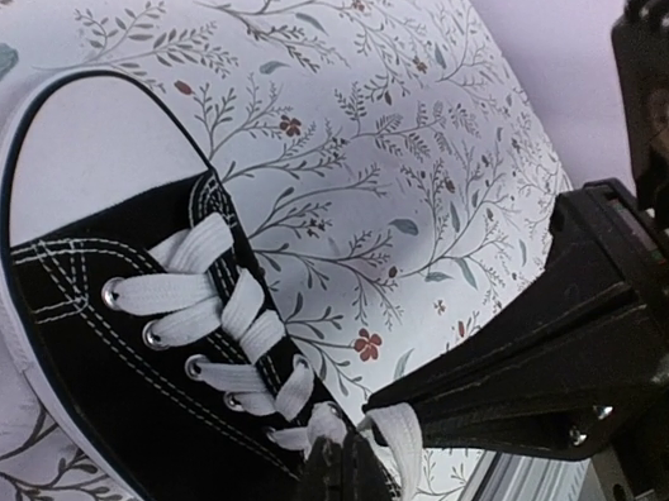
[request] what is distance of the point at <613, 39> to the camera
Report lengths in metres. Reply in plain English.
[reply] Depth: 0.061 metres.
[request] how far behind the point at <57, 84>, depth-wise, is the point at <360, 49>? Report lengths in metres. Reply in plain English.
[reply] Estimated 0.182 metres.
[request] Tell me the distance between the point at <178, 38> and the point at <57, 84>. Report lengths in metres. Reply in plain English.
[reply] Approximately 0.099 metres.
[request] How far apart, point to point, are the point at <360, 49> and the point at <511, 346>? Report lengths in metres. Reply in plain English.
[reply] roughly 0.256 metres
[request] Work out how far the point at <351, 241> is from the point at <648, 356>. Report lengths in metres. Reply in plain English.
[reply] I get 0.165 metres.
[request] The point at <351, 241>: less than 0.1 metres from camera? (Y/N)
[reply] N
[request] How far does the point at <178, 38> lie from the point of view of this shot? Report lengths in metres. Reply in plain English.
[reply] It's roughly 0.191 metres from the lens.
